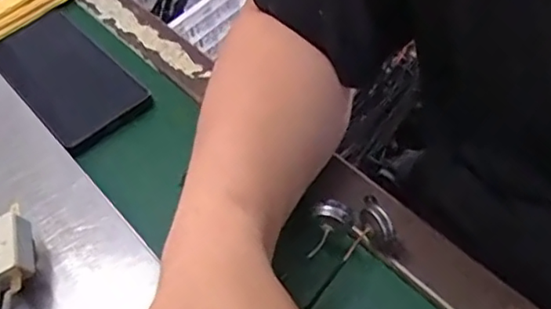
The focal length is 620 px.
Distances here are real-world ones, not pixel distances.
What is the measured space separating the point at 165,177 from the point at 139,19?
14.8 cm

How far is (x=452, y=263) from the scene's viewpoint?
1.222 ft

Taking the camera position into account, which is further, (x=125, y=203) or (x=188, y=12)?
(x=188, y=12)

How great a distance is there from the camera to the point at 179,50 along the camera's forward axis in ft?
1.731

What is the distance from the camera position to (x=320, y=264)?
353mm

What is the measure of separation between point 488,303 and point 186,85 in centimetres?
27.9

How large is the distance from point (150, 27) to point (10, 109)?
0.477 feet

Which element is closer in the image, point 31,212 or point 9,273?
point 9,273

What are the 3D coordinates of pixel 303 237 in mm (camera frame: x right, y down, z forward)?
(16, 47, 354)

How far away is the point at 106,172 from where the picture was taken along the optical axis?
488mm

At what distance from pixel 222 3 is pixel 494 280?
1.187 meters

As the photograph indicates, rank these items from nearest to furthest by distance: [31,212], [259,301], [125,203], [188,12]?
[259,301], [31,212], [125,203], [188,12]

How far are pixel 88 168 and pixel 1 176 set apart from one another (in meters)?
0.064

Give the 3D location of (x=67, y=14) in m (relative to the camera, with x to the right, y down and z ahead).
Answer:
(-0.199, -0.134, 0.587)

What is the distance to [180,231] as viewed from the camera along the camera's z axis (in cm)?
29.5

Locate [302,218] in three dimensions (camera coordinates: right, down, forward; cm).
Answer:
(1.6, 3.7, 35.7)

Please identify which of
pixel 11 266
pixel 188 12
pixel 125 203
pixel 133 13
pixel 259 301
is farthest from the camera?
pixel 188 12

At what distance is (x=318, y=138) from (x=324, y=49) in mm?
55

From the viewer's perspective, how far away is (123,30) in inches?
21.99

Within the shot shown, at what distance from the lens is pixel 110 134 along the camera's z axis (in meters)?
0.475

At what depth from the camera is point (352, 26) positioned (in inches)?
14.30

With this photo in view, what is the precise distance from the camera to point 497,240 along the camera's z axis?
15.16 inches
